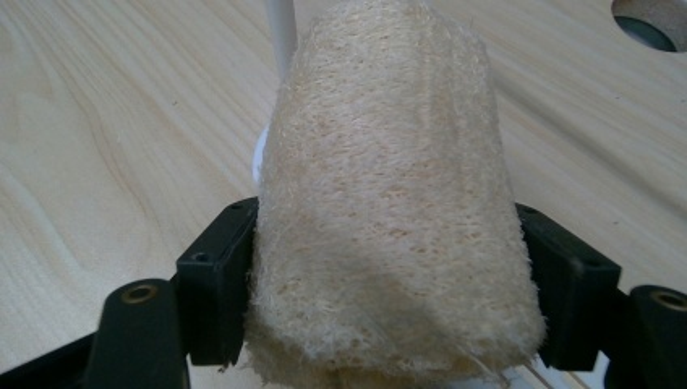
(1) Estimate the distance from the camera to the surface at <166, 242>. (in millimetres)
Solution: roughly 134 mm
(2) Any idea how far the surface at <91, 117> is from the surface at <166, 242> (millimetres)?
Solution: roughly 73 mm
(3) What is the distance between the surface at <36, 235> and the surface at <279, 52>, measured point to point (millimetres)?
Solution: roughly 119 mm
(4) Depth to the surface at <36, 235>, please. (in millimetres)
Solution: roughly 134 mm
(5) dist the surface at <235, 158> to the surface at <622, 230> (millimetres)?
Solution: roughly 160 mm
